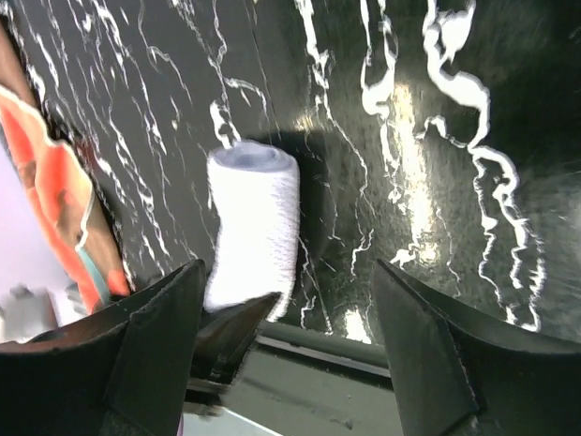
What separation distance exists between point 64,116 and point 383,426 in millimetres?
480

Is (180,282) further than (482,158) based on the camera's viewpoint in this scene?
No

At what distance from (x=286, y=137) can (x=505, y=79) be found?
13.5 centimetres

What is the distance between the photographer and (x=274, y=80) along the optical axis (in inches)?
9.52

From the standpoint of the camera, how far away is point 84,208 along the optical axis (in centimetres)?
49.8

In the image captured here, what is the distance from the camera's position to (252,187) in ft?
0.774

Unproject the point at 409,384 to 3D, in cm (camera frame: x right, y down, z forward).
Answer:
(3.4, 4.8, 10.4)

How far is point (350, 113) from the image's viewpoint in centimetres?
21.9

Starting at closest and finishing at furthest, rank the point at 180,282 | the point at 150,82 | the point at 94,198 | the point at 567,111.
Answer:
1. the point at 180,282
2. the point at 567,111
3. the point at 150,82
4. the point at 94,198

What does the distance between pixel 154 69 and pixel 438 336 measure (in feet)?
1.019

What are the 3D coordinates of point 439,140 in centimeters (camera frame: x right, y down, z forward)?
(8.0, -4.1, 19.4)

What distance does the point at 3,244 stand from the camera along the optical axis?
0.640m

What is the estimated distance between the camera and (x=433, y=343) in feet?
0.282

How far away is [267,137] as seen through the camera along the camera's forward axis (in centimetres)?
26.4

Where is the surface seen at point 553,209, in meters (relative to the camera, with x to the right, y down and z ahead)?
(0.128, -0.004, 0.176)

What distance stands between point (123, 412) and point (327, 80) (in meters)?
0.197

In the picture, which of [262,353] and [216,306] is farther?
[262,353]

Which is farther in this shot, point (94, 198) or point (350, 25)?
point (94, 198)

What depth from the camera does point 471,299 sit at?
0.720 feet

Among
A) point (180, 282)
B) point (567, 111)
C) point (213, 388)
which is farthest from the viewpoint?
point (213, 388)

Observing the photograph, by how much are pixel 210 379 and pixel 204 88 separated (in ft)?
0.710

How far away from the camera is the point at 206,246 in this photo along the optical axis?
0.367 meters

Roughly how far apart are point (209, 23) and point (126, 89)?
0.432 ft
